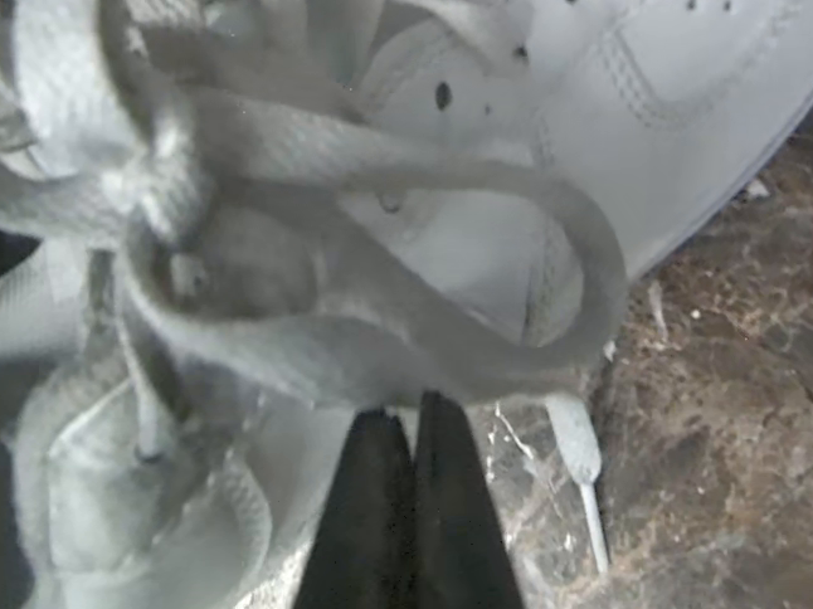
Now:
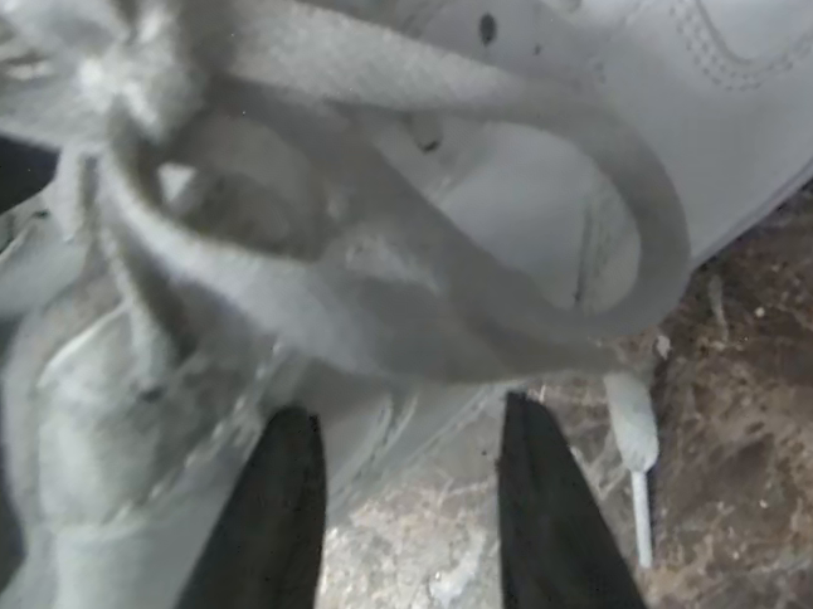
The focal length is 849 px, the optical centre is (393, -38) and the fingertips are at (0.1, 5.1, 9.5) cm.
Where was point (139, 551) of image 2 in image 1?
[143, 591]
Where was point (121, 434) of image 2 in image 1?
[126, 493]
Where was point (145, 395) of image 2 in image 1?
[148, 459]
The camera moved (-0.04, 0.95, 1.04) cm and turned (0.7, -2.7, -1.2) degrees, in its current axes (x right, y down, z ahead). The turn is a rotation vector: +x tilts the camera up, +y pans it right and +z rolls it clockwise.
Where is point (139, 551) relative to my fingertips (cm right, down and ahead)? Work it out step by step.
In image 1: (143, 591)
Lens distortion: small, but non-square pixels can throw off triangulation
Estimated depth ≈ 8.8 cm
Right of the camera ≈ -2.6 cm
Down from the camera ≈ 5.7 cm
From the fingertips = (right, down, depth) - fingertips = (-2.6, 5.7, 8.8) - (0.1, 5.1, 9.5) = (-2.7, 0.6, -0.7) cm
Would closing now pinch that exact spot? maybe
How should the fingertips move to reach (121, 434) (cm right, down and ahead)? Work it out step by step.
In image 1: (126, 493)
Lens distortion: small, but non-square pixels can throw off triangulation
Estimated depth ≈ 8.4 cm
Right of the camera ≈ -2.7 cm
Down from the camera ≈ 4.4 cm
From the fingertips = (right, down, depth) - fingertips = (-2.7, 4.4, 8.4) - (0.1, 5.1, 9.5) = (-2.8, -0.7, -1.1) cm
Would closing now pinch that exact spot? maybe
